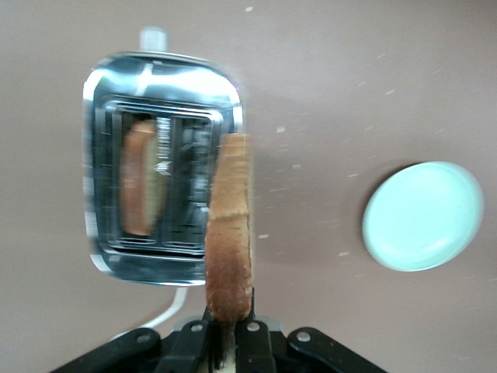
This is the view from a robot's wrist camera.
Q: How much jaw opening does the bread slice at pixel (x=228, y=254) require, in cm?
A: 1.7 centimetres
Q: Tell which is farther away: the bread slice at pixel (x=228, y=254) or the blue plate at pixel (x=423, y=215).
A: the blue plate
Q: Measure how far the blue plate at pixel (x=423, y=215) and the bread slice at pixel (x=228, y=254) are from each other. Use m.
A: 0.522 metres
